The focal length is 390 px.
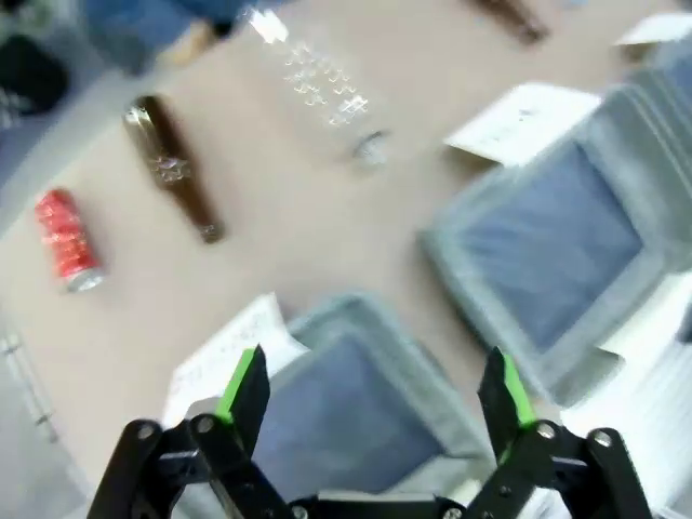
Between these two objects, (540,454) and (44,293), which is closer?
(540,454)

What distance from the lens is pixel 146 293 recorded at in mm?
296

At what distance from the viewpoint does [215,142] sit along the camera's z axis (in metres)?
0.312

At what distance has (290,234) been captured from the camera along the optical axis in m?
0.309

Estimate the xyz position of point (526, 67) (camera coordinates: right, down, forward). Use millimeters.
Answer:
(177, -219, 335)

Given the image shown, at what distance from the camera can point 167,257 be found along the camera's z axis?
300 millimetres

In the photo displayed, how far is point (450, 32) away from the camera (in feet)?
1.095

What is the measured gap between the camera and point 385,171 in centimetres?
31.9

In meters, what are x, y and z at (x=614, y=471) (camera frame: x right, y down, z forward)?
(0.067, 0.049, 0.076)

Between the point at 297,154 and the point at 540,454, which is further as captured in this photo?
the point at 297,154

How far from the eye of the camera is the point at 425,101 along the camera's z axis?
1.073ft

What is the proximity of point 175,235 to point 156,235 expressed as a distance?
0.061ft

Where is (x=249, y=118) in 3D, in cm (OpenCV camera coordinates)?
(-9.2, -14.3, 31.7)

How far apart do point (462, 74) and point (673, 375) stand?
0.453m

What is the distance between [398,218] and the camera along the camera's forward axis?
1.033ft

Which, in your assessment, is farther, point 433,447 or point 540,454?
point 433,447

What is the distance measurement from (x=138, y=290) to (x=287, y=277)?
0.424 feet

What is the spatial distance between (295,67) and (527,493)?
36.4cm

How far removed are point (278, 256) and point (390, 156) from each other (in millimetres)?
127

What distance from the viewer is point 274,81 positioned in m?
0.322

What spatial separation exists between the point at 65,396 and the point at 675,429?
72.1 centimetres
